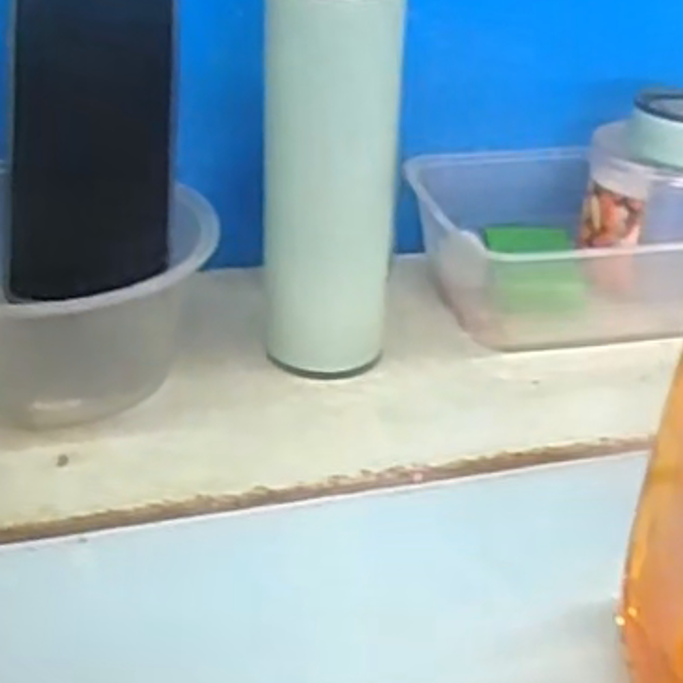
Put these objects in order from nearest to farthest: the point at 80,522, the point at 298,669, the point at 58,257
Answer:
the point at 80,522, the point at 58,257, the point at 298,669

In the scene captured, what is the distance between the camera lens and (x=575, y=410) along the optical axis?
0.567 meters

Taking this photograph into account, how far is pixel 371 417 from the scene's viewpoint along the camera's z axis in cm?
55.6

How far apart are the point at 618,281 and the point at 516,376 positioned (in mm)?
91

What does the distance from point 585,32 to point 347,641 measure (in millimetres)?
395

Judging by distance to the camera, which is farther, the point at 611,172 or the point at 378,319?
the point at 611,172

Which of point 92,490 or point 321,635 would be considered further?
point 321,635

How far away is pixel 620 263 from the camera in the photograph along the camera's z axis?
2.080ft

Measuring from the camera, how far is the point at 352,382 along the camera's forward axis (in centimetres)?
58.3

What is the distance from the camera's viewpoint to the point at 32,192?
0.532 meters

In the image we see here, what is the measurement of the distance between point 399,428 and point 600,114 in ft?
0.929

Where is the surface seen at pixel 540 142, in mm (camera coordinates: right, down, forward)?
(126, -126, 714)

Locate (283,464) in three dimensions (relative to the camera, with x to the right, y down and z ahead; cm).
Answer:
(-2.7, 5.7, 52.1)

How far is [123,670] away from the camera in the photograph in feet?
1.992

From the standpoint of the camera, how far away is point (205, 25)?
2.002 feet

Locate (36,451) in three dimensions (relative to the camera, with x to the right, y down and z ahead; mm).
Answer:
(-138, 50, 516)

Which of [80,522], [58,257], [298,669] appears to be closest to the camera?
[80,522]

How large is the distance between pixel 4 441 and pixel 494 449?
0.744 ft

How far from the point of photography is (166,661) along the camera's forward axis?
618 mm

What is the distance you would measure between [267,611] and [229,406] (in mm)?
146

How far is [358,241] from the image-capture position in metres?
0.548

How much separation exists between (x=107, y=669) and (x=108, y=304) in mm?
210

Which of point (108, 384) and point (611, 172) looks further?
point (611, 172)
